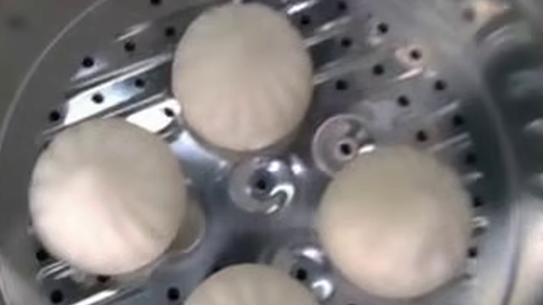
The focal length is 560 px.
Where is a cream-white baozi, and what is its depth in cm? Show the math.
Pixel: (107, 183)
Edge pixels: (29, 196), (185, 196)
Apparent size = 185 - 29 = 156 px
Real size ~ 7.2 cm
Distance = focal length * real size / apparent size = 560 * 7.2 / 156 = 25.8 cm
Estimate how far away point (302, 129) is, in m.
0.312
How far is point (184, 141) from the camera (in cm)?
30.7
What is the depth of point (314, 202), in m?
0.303
